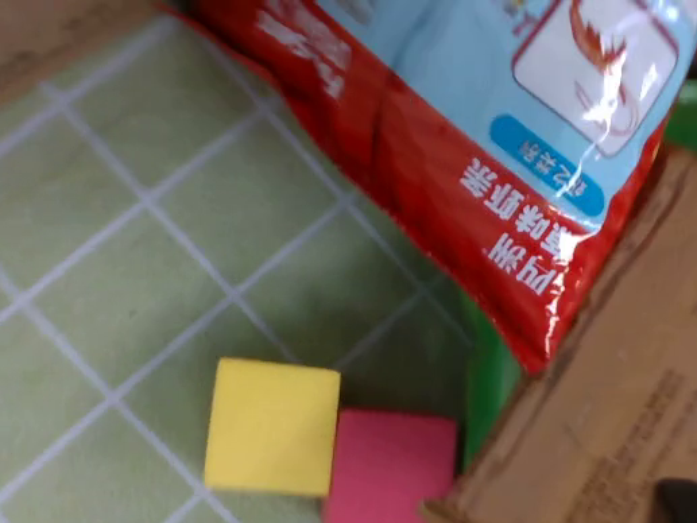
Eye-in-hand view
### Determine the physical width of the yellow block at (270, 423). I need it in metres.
approximately 0.035 m

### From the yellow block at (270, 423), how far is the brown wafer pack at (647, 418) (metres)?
approximately 0.103 m

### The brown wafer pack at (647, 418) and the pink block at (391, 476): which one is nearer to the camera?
the brown wafer pack

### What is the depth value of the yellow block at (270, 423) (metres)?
approximately 0.231 m

